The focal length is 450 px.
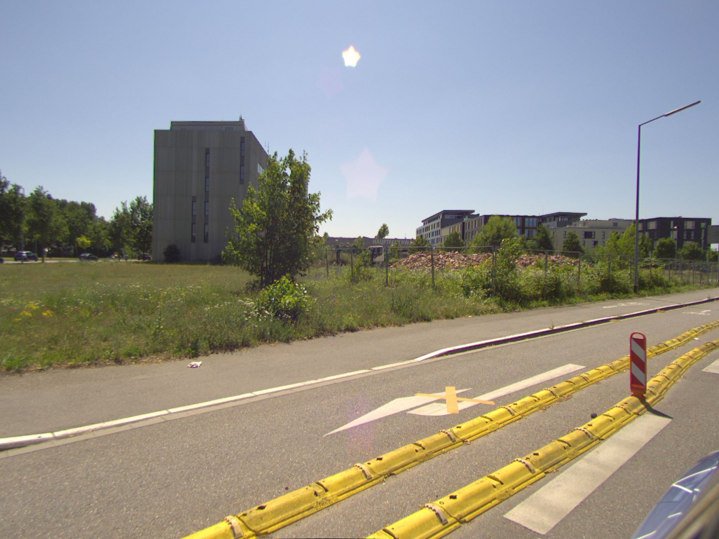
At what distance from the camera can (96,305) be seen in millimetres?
9433

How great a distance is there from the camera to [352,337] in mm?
8646

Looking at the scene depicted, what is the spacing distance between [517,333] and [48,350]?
846cm

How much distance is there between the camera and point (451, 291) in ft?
50.6

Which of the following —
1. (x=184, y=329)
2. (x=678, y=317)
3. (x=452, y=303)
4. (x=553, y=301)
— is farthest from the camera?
(x=553, y=301)

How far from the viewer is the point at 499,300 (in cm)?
1396

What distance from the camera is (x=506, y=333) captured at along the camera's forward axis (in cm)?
954

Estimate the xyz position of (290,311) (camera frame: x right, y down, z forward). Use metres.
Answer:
(-1.42, 0.81, 8.95)

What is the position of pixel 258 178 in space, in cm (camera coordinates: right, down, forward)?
(-381, -330, 1651)

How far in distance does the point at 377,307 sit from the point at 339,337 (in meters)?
2.90

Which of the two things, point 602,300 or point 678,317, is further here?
point 602,300

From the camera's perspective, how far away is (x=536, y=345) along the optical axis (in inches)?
341

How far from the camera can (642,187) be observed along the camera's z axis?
909 inches

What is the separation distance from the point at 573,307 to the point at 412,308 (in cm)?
757

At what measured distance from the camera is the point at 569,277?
715 inches

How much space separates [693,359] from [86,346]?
9286 mm

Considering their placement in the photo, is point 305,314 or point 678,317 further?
point 678,317

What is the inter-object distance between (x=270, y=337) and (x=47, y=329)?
3.59 m

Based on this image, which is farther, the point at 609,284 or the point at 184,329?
the point at 609,284

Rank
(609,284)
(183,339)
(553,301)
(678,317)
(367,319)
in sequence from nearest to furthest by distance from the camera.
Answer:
(183,339)
(367,319)
(678,317)
(553,301)
(609,284)

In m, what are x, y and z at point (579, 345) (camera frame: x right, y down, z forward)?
(4.14, 1.38, 8.77)

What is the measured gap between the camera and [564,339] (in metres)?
9.41

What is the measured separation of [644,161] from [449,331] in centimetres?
1914
